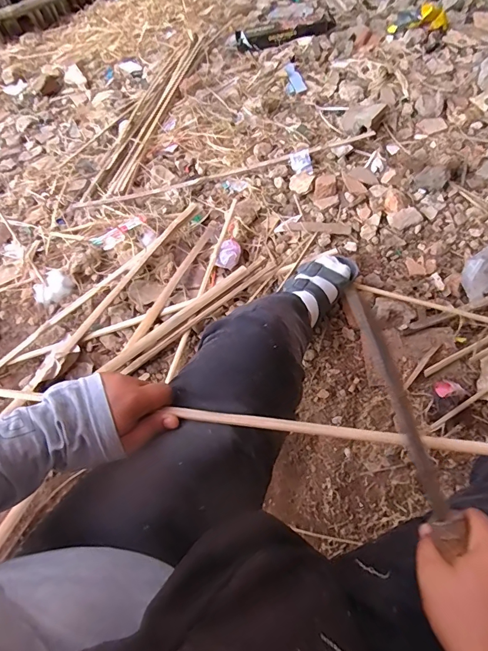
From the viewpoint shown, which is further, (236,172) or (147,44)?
(147,44)

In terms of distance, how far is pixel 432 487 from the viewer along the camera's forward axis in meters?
0.350

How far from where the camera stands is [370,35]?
1502 millimetres

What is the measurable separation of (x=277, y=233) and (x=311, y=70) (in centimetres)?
83.7

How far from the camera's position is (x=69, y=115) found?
4.735ft

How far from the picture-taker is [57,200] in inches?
46.15

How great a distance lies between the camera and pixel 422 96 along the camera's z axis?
1296mm

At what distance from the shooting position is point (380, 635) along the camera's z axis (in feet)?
1.272

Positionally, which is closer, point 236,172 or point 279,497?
point 279,497

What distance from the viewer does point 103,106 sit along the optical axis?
1.446 m

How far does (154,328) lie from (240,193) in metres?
0.469

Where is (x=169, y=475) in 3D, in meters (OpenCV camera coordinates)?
(-0.074, 0.149, 0.396)

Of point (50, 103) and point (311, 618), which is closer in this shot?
point (311, 618)

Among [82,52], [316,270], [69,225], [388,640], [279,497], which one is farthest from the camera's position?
[82,52]

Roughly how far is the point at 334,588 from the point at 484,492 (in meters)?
0.317

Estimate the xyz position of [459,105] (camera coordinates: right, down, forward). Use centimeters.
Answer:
(67.6, -68.9, 125.7)

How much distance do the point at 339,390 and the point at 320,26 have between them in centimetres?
145.8

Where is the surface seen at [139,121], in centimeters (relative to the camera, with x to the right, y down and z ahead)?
(-34.7, -67.7, 133.1)

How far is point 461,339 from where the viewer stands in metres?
0.858

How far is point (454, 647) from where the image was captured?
11.23 inches

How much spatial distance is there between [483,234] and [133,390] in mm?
984

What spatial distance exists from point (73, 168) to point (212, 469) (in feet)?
3.701

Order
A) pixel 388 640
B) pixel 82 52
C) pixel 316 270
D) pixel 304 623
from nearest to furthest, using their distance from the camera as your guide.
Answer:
pixel 304 623 < pixel 388 640 < pixel 316 270 < pixel 82 52
